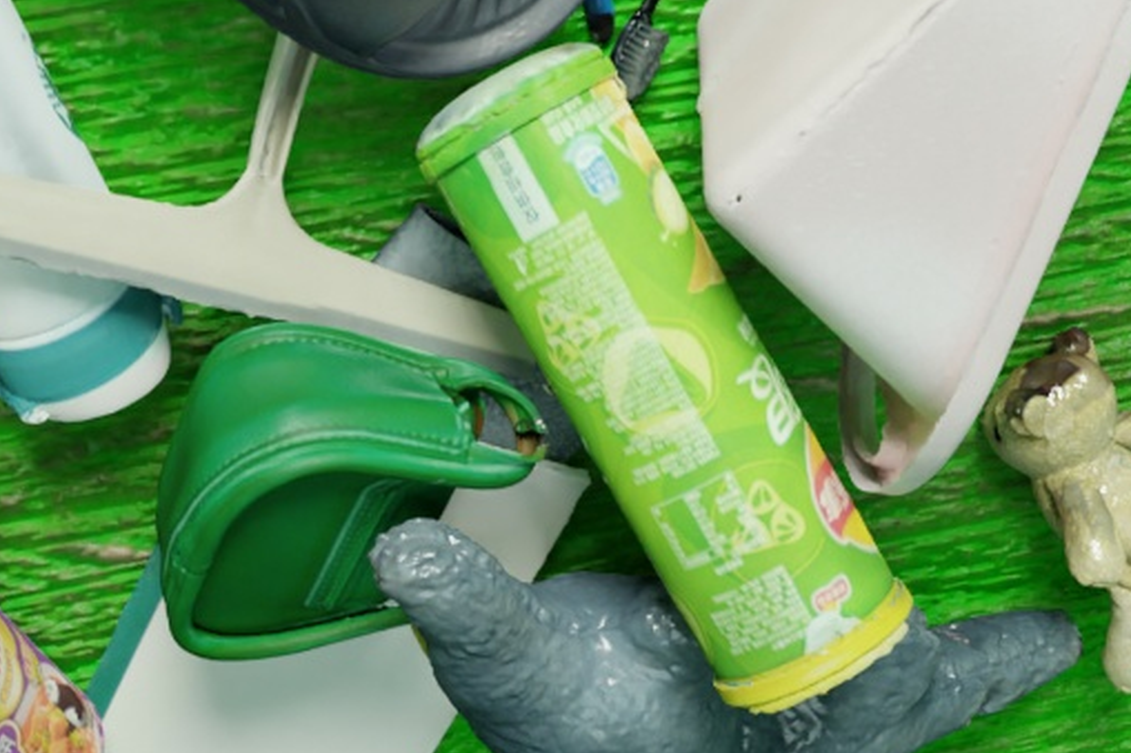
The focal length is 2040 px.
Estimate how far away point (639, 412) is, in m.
0.631
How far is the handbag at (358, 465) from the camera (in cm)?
71.3
